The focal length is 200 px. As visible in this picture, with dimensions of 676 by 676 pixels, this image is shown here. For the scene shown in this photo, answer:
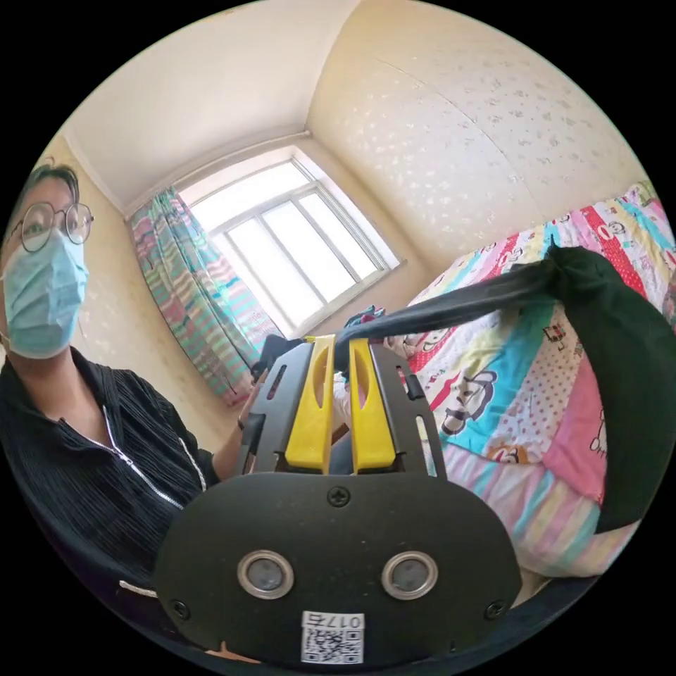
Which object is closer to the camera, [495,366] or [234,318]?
[495,366]

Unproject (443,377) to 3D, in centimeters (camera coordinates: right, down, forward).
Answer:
(33.7, 10.8, 58.0)

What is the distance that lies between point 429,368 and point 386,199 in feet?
7.53

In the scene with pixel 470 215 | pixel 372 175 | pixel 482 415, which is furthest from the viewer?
pixel 372 175

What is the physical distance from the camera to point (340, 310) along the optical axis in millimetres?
1927

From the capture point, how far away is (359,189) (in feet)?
6.80

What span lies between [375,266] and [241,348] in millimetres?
1872

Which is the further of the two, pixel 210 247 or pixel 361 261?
pixel 361 261

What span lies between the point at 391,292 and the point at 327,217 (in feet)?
4.24

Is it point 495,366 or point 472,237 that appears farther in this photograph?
point 472,237

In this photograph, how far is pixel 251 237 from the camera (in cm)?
193.7

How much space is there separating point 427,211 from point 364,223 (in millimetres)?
776

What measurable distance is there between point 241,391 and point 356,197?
2495 mm

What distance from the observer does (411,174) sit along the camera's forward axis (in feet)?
5.02

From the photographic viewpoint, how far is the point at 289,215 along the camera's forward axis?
6.863ft

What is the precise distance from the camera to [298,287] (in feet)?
6.81

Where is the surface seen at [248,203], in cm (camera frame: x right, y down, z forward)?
(-111.6, -173.9, 194.3)

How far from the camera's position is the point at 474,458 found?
0.30 meters

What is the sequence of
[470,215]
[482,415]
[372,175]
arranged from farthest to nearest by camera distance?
[372,175]
[470,215]
[482,415]

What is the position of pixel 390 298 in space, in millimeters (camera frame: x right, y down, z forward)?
(568, -486, 2091)

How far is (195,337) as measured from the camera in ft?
4.85

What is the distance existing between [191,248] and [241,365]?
118.2cm

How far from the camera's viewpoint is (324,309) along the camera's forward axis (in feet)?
6.91
